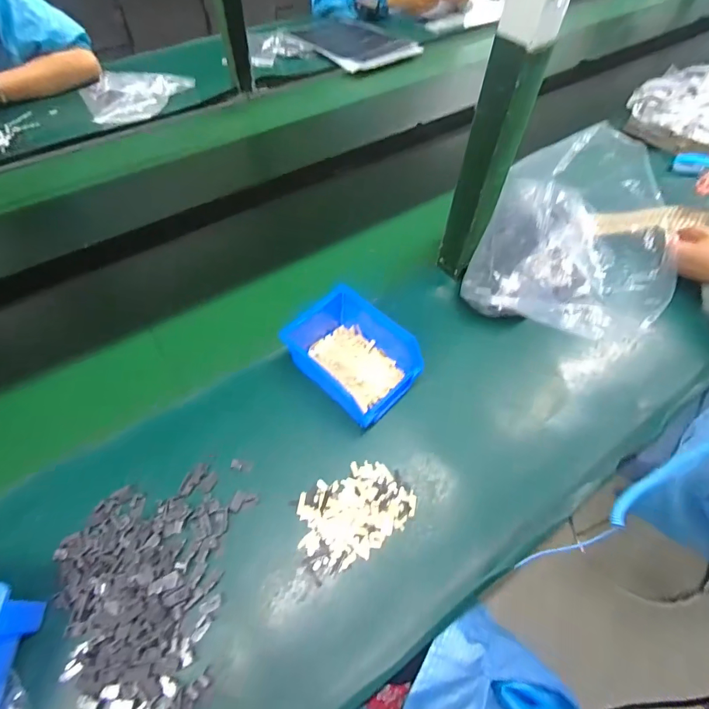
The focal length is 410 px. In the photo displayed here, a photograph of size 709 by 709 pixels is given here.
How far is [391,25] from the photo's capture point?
1207 millimetres

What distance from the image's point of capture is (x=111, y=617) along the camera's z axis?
37.7 centimetres

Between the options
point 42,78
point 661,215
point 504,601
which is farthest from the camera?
point 504,601

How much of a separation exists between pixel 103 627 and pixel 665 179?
110.5cm

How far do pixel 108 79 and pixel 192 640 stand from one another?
105.2cm

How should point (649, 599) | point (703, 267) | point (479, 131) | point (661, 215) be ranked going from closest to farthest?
1. point (479, 131)
2. point (703, 267)
3. point (661, 215)
4. point (649, 599)

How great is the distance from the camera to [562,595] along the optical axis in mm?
1175

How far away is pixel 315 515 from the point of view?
435 mm

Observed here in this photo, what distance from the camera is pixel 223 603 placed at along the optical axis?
0.391 m

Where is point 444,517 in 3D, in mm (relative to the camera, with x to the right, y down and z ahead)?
(96, 174, 441)

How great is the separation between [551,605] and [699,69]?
1.396m

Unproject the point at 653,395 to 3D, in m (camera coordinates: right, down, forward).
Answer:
(0.379, 0.052, 0.524)

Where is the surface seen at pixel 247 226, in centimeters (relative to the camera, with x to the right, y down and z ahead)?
(-20.2, -24.2, 78.5)

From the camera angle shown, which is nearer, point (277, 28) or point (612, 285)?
point (612, 285)

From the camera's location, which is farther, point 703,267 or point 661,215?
point 661,215

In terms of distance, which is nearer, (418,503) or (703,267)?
(418,503)

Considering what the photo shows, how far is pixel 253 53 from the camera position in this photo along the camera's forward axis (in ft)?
3.318

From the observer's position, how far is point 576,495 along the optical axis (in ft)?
1.481

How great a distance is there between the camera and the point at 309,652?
379mm

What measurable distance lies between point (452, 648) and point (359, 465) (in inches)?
8.87

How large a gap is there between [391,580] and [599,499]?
0.914 meters

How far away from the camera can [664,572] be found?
1009 mm

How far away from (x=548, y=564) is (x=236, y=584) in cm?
113.8
